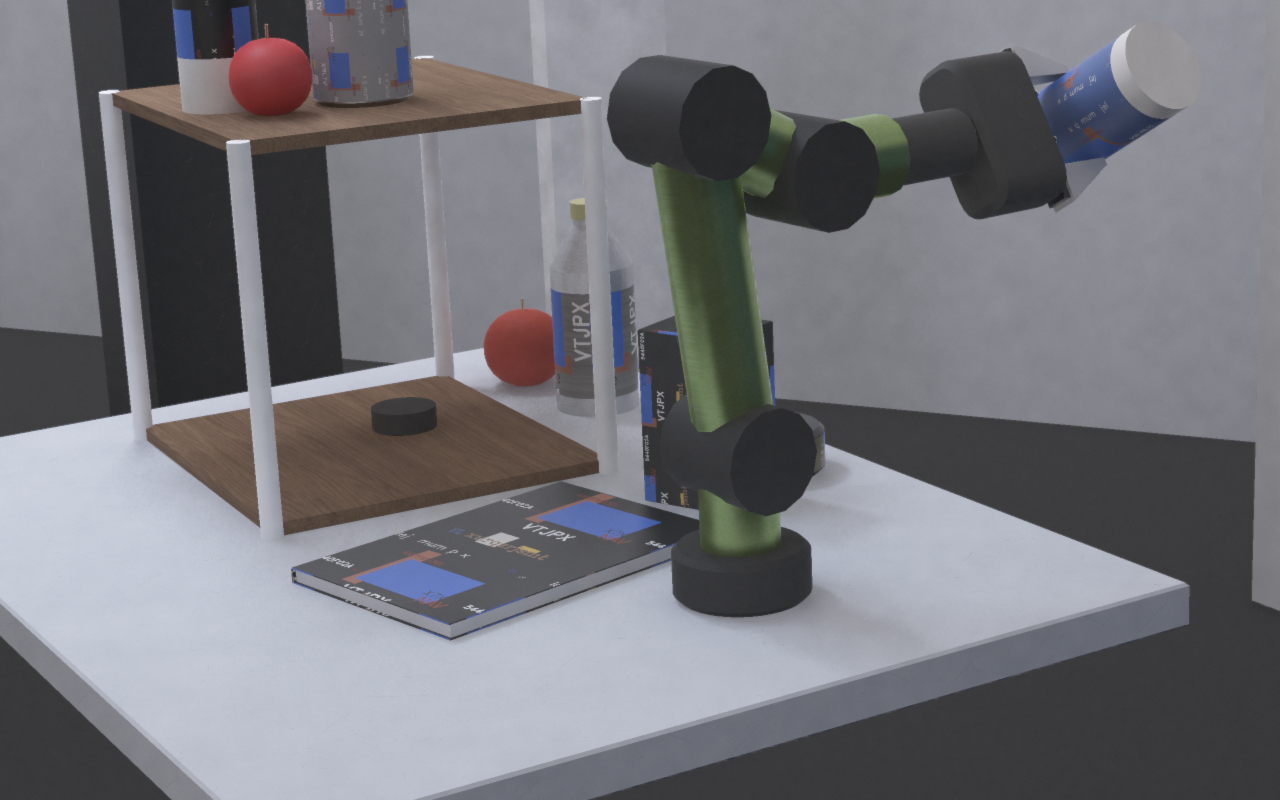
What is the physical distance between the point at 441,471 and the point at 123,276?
1.065 feet

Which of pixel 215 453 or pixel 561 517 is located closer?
pixel 561 517

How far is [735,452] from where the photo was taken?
1.52 metres

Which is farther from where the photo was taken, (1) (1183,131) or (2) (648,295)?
(1) (1183,131)

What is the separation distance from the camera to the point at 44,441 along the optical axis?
2.01 metres

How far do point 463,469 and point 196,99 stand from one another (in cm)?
33.6

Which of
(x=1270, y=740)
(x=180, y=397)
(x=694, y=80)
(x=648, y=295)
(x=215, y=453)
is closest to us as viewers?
(x=694, y=80)

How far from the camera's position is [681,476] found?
61.81 inches

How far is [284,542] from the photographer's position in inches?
68.36

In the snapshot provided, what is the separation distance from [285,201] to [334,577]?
2.22 m

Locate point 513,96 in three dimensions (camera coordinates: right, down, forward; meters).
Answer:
(-0.093, -0.224, 1.817)

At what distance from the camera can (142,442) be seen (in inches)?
78.65

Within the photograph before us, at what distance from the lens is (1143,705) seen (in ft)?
11.03

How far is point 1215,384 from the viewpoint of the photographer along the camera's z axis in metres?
4.52

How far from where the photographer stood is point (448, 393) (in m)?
2.06

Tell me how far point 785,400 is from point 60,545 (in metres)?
3.25

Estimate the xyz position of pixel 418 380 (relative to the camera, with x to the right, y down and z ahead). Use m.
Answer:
(-0.189, -0.017, 2.109)
